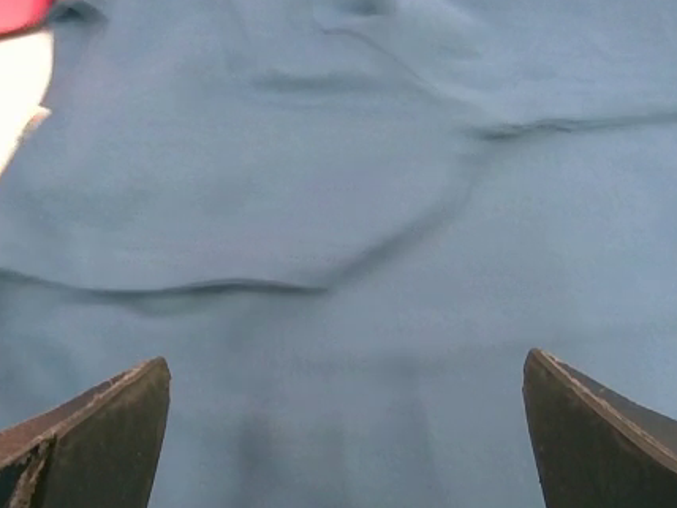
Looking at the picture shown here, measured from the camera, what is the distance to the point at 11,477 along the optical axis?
0.080 m

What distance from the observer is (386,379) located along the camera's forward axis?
0.227m

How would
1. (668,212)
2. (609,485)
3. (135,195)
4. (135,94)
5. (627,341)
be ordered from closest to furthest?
(609,485) → (627,341) → (668,212) → (135,195) → (135,94)

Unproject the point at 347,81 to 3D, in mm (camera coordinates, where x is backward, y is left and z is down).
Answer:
(-310, -4, -84)

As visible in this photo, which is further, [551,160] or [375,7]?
[375,7]

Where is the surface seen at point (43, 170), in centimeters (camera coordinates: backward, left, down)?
(-29.5, 13.8, -3.9)

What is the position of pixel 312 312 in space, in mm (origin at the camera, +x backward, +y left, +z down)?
(-244, 10, 23)

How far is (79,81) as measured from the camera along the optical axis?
324 mm

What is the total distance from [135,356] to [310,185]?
10.3 cm

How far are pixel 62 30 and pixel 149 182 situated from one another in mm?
125

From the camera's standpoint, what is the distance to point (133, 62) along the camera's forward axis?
0.329 m

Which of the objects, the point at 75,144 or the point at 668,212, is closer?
the point at 668,212

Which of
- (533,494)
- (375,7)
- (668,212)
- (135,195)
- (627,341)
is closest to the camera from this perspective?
(533,494)

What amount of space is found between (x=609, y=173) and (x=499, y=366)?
0.344 ft

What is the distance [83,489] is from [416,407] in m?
0.141

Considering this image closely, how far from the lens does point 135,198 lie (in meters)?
0.281

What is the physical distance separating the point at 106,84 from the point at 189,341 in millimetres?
155

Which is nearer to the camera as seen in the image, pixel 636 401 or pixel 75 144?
pixel 636 401

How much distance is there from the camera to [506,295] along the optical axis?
24.1 centimetres

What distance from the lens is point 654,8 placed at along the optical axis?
0.321 m

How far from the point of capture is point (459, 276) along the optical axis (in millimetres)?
247

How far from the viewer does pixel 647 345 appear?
0.739ft
